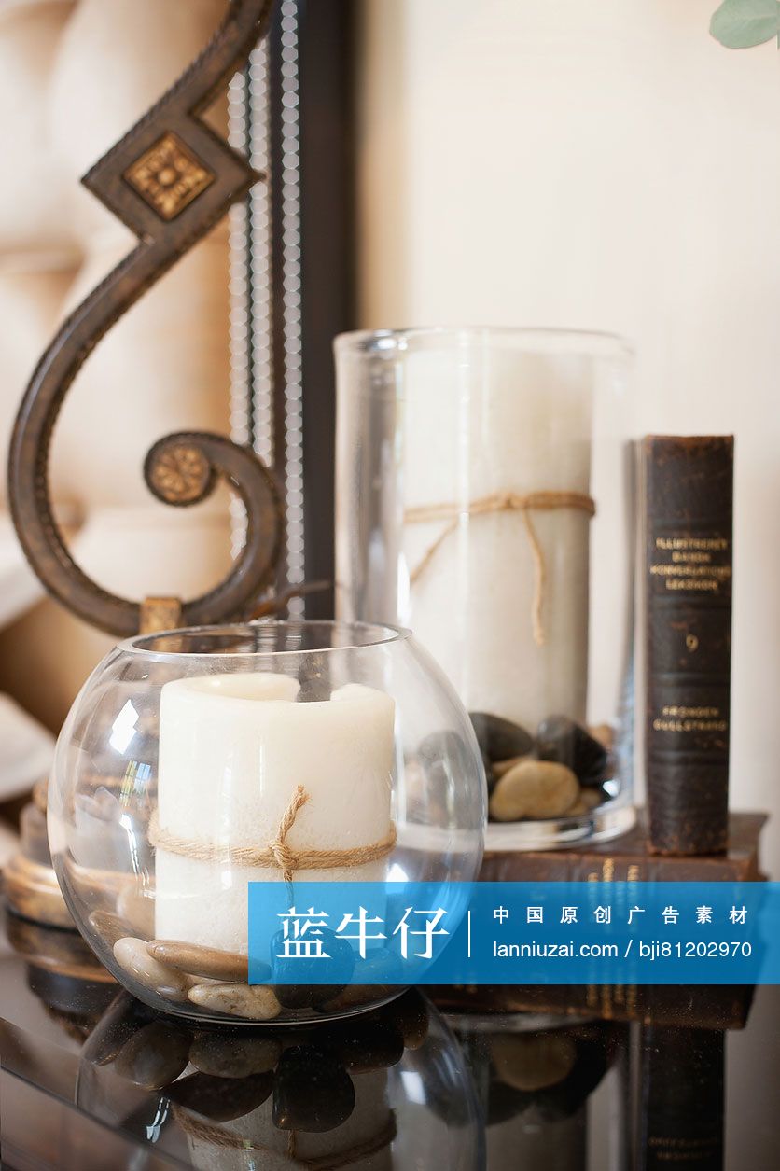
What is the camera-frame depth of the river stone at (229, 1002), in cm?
43.8
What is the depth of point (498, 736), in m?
0.593
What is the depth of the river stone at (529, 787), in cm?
59.0
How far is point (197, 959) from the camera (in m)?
0.437
